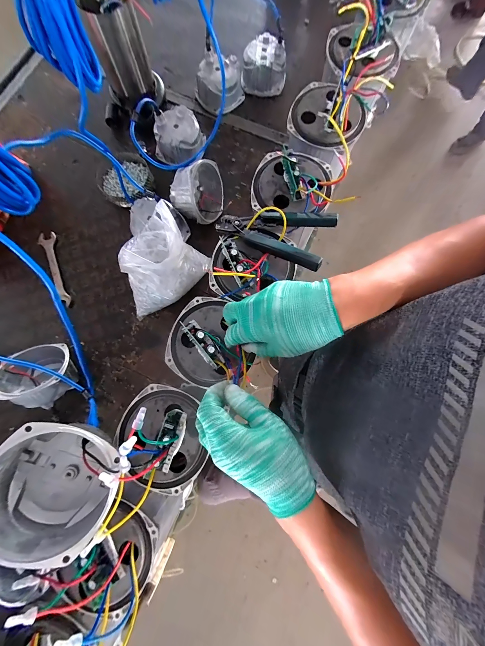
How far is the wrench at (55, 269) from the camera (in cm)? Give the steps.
Edges: (50, 232), (68, 307)
Actual size across the line of sight: about 20.2 cm
Size in pixels = sqrt((68 - 50)^2 + (307 - 232)^2) = 77 px
Focal length: about 240 px
Distance = focal length * actual size / size in pixels = 240 * 20.2 / 77 = 63.0 cm
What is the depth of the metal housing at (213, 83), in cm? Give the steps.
Edges: (213, 50), (213, 115)
Actual size across the line of sight: about 18.5 cm
Size in pixels = 115 - 50 = 65 px
Distance = focal length * actual size / size in pixels = 240 * 18.5 / 65 = 68.3 cm
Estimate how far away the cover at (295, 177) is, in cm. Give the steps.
Edges: (251, 180), (331, 180)
Actual size across the line of sight: about 13.0 cm
Size in pixels = 331 - 251 = 80 px
Distance = focal length * actual size / size in pixels = 240 * 13.0 / 80 = 39.0 cm
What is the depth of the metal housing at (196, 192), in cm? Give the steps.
Edges: (203, 159), (203, 225)
Actual size across the line of sight: about 16.3 cm
Size in pixels = 225 - 159 = 66 px
Distance = focal length * actual size / size in pixels = 240 * 16.3 / 66 = 59.3 cm
